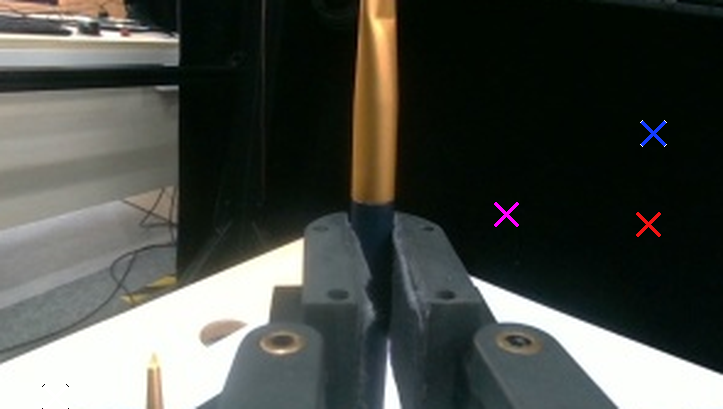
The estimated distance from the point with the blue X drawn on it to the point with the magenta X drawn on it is 1.1ft.
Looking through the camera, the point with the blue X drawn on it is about 3.4ft away.
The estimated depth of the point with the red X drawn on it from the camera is 3.6ft.
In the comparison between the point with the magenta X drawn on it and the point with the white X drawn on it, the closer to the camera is the point with the white X drawn on it.
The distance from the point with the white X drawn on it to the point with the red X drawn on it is 3.5ft.
